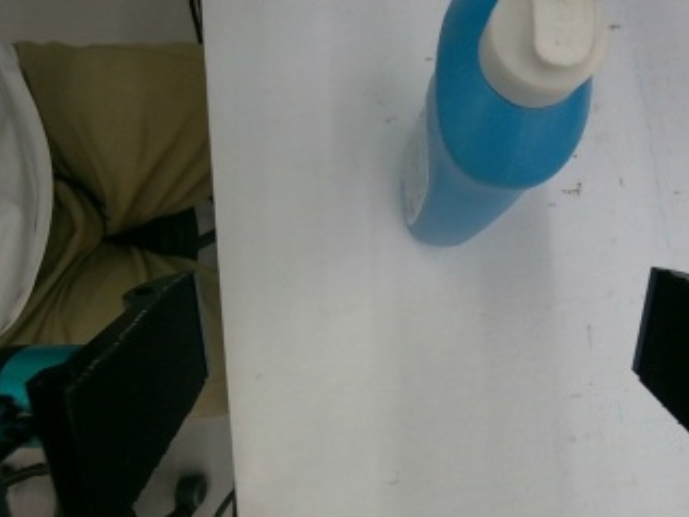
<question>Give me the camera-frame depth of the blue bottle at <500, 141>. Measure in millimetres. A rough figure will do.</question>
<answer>143 mm</answer>
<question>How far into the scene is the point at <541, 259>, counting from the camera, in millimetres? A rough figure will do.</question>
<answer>298 mm</answer>
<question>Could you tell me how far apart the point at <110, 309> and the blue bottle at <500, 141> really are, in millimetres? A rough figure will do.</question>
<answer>396 mm</answer>
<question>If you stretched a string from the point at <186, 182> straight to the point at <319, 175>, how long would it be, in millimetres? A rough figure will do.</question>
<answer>233 mm</answer>
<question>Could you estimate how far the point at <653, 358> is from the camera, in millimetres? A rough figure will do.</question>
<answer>91 mm</answer>
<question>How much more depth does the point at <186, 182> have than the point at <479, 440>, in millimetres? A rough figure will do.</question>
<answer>204 mm</answer>
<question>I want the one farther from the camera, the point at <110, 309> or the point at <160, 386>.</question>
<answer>the point at <110, 309></answer>
